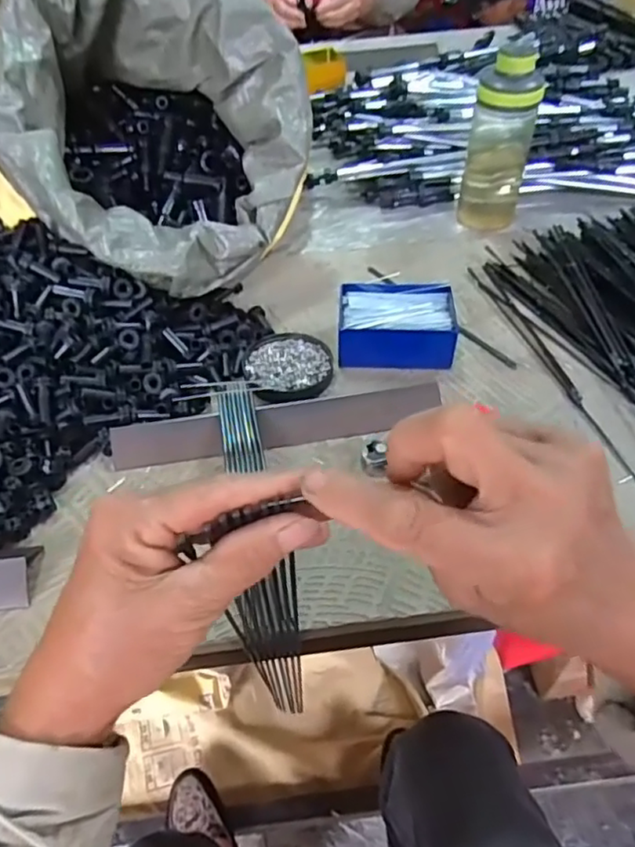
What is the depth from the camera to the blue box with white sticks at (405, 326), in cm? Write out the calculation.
Edge pixels: (338, 326), (458, 326)
Physical size across the line of sight: about 11.7 cm
Size in the image = 458 - 338 = 120 px
Focal length: about 630 px
Depth = focal length * physical size / size in the image = 630 * 11.7 / 120 = 61.4 cm
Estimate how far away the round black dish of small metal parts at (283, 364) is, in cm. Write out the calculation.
Edge pixels: (243, 367), (333, 367)
Physical size across the line of sight: about 8.6 cm
Size in the image = 333 - 243 = 90 px
Depth = focal length * physical size / size in the image = 630 * 8.6 / 90 = 60.2 cm
